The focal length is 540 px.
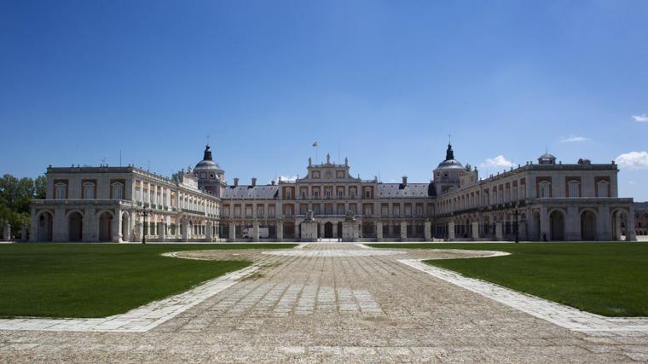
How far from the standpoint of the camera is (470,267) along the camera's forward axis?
19.2m

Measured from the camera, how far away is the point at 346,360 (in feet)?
21.4

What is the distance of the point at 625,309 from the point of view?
31.8 feet

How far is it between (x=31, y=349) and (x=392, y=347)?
15.6 feet

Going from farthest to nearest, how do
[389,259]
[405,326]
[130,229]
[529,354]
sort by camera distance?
[130,229] > [389,259] > [405,326] > [529,354]

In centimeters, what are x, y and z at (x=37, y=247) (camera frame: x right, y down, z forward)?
(-2057, 472, 3881)

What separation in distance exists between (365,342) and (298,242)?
5597cm

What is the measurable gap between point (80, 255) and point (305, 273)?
15.6 m

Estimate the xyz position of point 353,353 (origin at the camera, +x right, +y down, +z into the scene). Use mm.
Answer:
(374, 2177, 6855)

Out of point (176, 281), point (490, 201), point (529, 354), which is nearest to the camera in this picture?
point (529, 354)

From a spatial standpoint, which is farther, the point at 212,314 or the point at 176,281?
the point at 176,281

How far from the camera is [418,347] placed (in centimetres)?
717

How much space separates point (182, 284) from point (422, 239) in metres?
57.1

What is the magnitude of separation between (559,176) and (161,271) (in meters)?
53.4

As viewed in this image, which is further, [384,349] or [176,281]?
[176,281]

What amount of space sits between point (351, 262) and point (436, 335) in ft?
50.8

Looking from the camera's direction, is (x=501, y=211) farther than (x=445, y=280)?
Yes

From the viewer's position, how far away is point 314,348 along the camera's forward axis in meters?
7.09

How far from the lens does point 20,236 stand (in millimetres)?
73938

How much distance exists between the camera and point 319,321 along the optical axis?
8820 millimetres

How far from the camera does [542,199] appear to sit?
5741 centimetres

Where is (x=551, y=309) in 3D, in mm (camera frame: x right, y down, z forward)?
(4207, 2352, 9992)

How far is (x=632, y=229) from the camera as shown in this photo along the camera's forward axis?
57.2m
